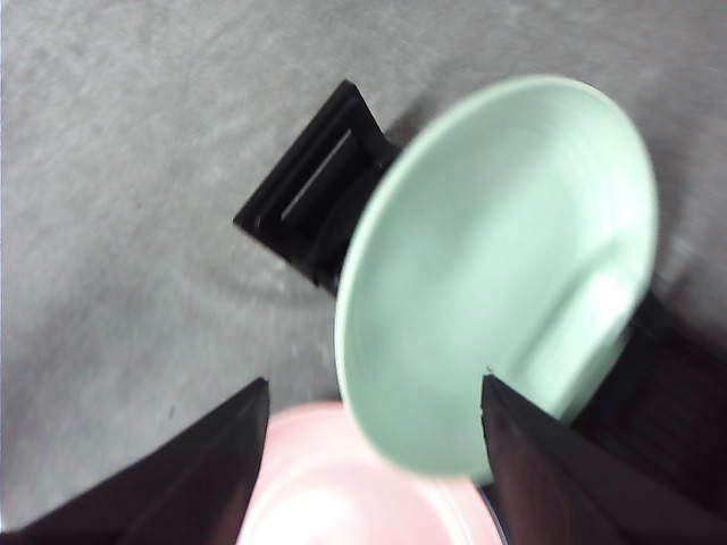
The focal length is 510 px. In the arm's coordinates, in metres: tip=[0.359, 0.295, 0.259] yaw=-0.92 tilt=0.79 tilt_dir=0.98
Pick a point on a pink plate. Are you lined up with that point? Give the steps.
Pink plate: pixel (326, 488)
Going straight down, the gripper lands at: (469, 434)
Offset right in the picture ≈ -0.100 m
Offset up in the picture ≈ -0.031 m
Picture right, in the arm's axes = (cos(yaw), sin(yaw)) = (cos(-0.92), sin(-0.92)) = (0.606, -0.796)
Picture up, in the arm's axes = (-sin(yaw), cos(yaw)) = (0.796, 0.606)
Move = offset right × picture right + offset up × picture up = -0.100 × (0.606, -0.796) + (-0.031) × (0.796, 0.606) = (-0.085, 0.061) m
Goal = tip + move = (0.359, 0.295) + (-0.085, 0.061) = (0.274, 0.356) m
Distance to move = √((-0.085)² + 0.061²) = 0.105 m
Lined up (within 0.02 m)? 0.105 ≥ 0.02, so no
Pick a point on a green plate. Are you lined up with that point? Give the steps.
Green plate: pixel (501, 256)
Going straight down, the gripper lands at: (469, 434)
Offset right in the picture ≈ 0.026 m
Offset up in the picture ≈ 0.088 m
Picture right, in the arm's axes = (cos(yaw), sin(yaw)) = (cos(-0.92), sin(-0.92)) = (0.606, -0.796)
Picture up, in the arm's axes = (-sin(yaw), cos(yaw)) = (0.796, 0.606)
Move = offset right × picture right + offset up × picture up = 0.026 × (0.606, -0.796) + 0.088 × (0.796, 0.606) = (0.086, 0.033) m
Goal = tip + move = (0.359, 0.295) + (0.086, 0.033) = (0.445, 0.328) m
Distance to move = √(0.086² + 0.033²) = 0.092 m
Lined up (within 0.02 m)? 0.092 ≥ 0.02, so no
